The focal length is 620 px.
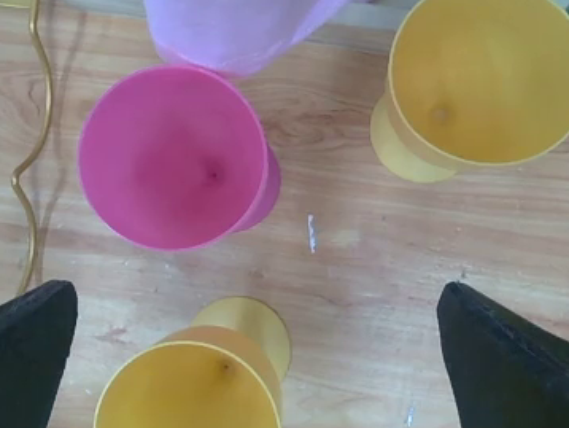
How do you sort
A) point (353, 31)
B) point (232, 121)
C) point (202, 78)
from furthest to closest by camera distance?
point (353, 31) → point (232, 121) → point (202, 78)

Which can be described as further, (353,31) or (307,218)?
(307,218)

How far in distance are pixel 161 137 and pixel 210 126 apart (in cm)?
2.7

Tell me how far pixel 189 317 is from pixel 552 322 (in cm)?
25.0

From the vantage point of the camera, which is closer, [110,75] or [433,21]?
[433,21]

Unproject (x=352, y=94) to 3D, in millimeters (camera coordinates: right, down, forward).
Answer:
(47, -83, 430)

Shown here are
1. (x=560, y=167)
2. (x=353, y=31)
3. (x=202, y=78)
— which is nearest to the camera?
(x=202, y=78)

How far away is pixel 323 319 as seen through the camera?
429mm

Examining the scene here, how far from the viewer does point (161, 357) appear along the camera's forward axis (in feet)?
1.013

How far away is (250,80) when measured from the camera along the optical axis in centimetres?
43.4

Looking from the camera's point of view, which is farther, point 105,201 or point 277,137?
point 277,137

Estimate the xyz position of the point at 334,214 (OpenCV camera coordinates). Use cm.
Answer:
(3.5, 0.0, 43.0)

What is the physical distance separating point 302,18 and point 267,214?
0.632 ft

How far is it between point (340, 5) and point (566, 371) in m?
0.207

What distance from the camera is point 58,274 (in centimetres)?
44.1

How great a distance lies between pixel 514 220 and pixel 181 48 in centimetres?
27.1

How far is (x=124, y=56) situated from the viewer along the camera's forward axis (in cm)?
44.0

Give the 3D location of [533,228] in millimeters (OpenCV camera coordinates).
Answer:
(170, 10, 421)

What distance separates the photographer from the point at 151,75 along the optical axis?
0.896 feet

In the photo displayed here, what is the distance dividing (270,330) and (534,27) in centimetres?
25.3

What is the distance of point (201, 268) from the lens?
17.10 inches

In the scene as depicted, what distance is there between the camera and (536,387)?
0.095m

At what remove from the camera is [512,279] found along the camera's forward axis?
0.422 m
